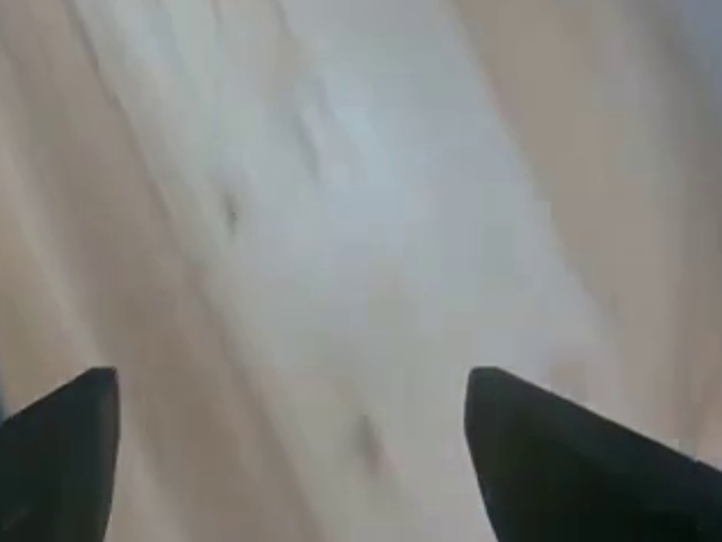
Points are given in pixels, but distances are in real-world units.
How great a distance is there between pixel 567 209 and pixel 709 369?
0.199 feet

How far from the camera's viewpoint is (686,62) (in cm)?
23.3

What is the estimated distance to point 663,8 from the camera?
0.765 feet

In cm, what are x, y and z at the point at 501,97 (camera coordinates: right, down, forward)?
(3.9, -5.0, 22.2)

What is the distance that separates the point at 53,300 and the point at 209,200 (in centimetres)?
5.2

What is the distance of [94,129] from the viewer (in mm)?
199

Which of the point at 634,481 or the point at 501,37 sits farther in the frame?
the point at 501,37

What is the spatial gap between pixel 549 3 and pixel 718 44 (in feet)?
0.161

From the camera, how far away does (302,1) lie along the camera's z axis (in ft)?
0.697

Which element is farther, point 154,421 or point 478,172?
point 478,172

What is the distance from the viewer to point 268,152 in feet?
0.684

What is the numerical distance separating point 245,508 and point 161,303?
6.1 centimetres

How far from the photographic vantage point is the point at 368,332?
0.212m

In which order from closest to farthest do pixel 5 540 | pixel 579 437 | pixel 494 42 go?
pixel 5 540, pixel 579 437, pixel 494 42

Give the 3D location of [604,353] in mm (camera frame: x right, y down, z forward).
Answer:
(67, 23, 225)

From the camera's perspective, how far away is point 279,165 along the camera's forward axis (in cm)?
20.9

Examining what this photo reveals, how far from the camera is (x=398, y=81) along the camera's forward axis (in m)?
0.217

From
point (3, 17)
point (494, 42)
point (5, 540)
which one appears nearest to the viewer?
point (5, 540)

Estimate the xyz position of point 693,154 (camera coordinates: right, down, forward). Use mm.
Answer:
(93, -33, 233)

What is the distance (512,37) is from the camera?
0.735 ft

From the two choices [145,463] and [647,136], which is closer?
[145,463]

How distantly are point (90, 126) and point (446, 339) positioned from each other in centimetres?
11.7
